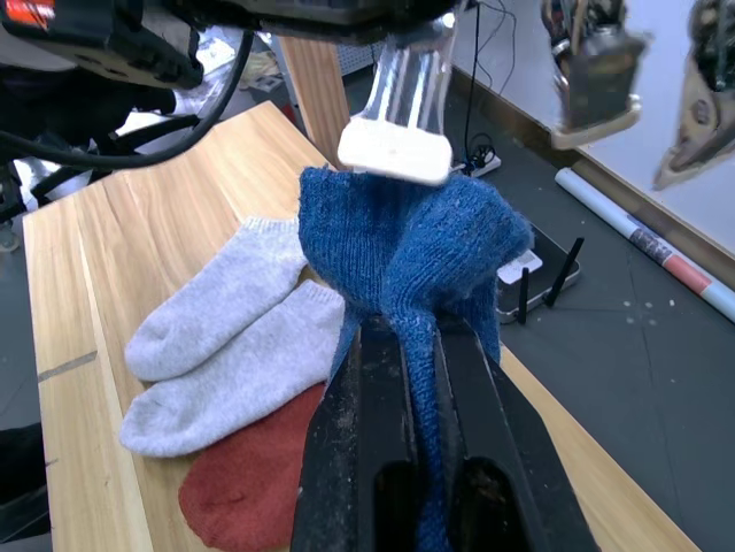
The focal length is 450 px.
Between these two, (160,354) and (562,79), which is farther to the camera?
(160,354)

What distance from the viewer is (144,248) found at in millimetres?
405

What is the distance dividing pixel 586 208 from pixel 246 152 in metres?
1.038

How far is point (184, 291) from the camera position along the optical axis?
1.156 ft

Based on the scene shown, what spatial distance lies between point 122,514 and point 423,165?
0.286m

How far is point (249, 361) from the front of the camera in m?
0.302

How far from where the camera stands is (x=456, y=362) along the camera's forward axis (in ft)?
0.240

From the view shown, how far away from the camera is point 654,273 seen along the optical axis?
3.487 feet

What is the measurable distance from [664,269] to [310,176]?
1.207m

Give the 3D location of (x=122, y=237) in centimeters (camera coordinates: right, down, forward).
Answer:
(-23.2, -3.4, 42.1)

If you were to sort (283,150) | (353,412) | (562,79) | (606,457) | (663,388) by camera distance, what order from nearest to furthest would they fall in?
(353,412), (562,79), (606,457), (283,150), (663,388)

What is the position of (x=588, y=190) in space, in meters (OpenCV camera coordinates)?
(0.609, -0.227, 1.222)

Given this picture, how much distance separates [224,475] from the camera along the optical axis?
0.258 meters

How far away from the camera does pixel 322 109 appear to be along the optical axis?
44.7 cm

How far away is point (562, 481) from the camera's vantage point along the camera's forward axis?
59 millimetres

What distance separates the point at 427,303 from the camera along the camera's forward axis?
0.089 metres

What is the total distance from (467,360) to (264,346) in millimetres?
251

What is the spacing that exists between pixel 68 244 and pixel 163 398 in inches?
9.05

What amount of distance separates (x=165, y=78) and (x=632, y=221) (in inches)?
48.98

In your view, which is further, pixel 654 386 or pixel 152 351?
pixel 654 386

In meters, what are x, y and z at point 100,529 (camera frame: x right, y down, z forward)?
(-0.157, 0.150, 0.260)

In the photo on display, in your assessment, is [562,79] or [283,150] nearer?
[562,79]

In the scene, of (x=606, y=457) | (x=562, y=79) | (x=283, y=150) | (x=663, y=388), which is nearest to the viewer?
(x=562, y=79)
